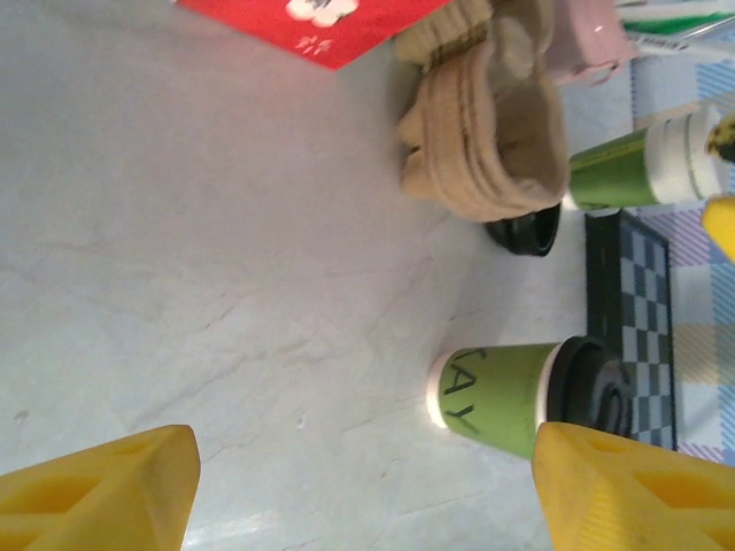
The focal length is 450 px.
**Question:** Gripper-to-red bag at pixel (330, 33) alignment offset, please.
Options: 0.018 meters left / 0.085 meters down | 0.018 meters left / 0.085 meters up
**Answer:** 0.018 meters left / 0.085 meters up

**Question:** What's the distance from the claw tips to the cup at pixel (490, 395)?
Options: 0.451 meters | 0.929 meters | 0.219 meters
**Answer:** 0.219 meters

**Question:** How far must I push the gripper forward so the fingertips line up with the red bag?
Options: 0.858 meters | 0.226 meters | 0.440 meters | 0.116 meters
**Answer:** 0.226 meters

**Question:** Left or right of the gripper: the black lid at pixel (590, 393)?
Options: left | right
**Answer:** right

